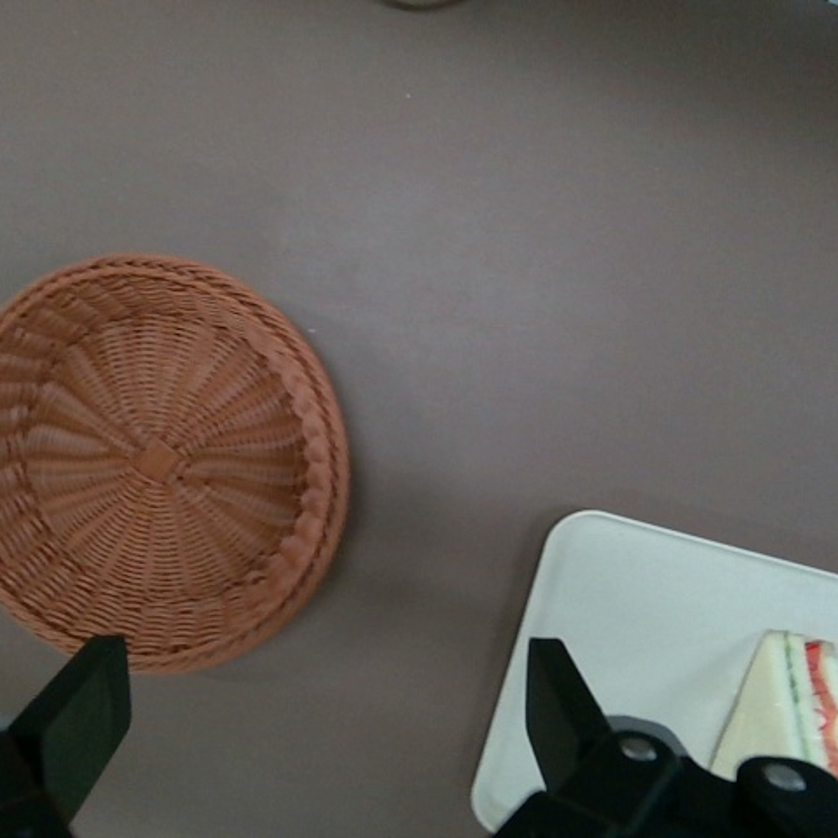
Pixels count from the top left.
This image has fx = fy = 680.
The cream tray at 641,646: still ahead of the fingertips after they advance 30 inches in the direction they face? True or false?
False
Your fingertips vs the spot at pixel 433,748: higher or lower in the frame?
Higher
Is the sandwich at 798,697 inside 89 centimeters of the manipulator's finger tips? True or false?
True
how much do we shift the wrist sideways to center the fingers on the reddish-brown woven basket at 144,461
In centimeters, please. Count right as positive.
-16.7
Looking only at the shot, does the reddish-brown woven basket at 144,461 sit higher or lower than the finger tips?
Higher
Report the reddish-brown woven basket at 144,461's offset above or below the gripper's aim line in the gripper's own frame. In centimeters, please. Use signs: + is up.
-3.1
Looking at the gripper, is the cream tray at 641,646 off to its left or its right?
right
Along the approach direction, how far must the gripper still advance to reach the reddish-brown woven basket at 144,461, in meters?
0.348
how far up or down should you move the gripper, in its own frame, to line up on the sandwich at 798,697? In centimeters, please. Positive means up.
-18.4
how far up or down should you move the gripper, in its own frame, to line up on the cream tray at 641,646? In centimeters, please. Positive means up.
-16.7
